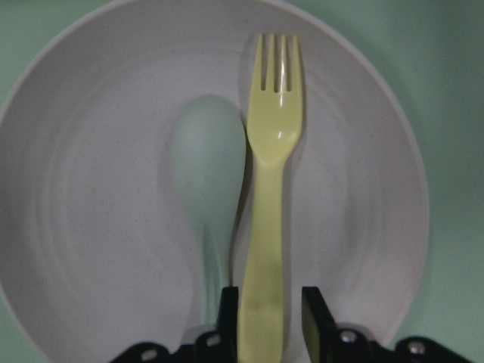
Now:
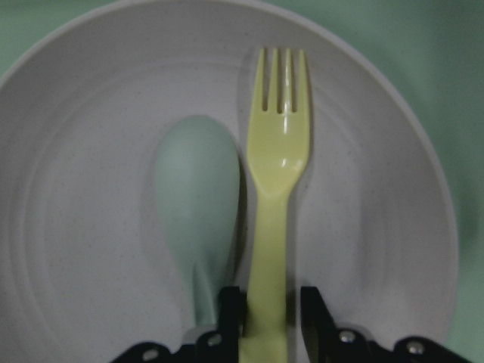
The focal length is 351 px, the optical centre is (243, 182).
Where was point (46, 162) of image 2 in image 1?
[69, 137]
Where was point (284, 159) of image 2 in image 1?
[280, 132]
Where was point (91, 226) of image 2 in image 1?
[108, 195]
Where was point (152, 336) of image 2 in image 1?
[163, 292]
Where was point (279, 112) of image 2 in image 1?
[276, 91]
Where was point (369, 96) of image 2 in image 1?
[353, 75]
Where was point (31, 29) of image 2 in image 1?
[53, 18]
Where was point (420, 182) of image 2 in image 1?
[396, 150]
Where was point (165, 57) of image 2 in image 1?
[175, 42]
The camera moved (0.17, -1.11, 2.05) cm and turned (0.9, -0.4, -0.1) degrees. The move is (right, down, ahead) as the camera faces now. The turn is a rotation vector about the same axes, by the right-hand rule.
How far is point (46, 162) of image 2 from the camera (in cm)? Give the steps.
Same point in image 1: (69, 137)
Lens distortion: small
Corrected for the turn = (69, 137) rotated by (-0.9, 0.4, 0.1) degrees = (72, 142)
Disparity in x = 72 − 46 = 26 px
Pixels from centre = 72 − 243 = -171 px
Depth = (focal length × move right − pixels from centre × move ahead) ÷ disparity = (351 × 0.17 − (-171) × 2.05) ÷ 26 = (59.67 − (-350.55)) ÷ 26 = 410.22 ÷ 26 = 15.8 cm
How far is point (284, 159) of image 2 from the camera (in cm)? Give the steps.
Same point in image 1: (280, 132)
Lens distortion: small
Corrected for the turn = (280, 132) rotated by (-0.9, 0.4, 0.1) degrees = (282, 138)
Disparity in y = 138 − 159 = -21 px
Pixels from centre = 138 − 182 = -44 px
Depth = (focal length × move down − pixels from centre × move ahead) ÷ disparity = (351 × (-1.11) − (-44) × 2.05) ÷ (-21) = (-389.61 − (-90.2)) ÷ (-21) = -299.41 ÷ (-21) = 14.3 cm
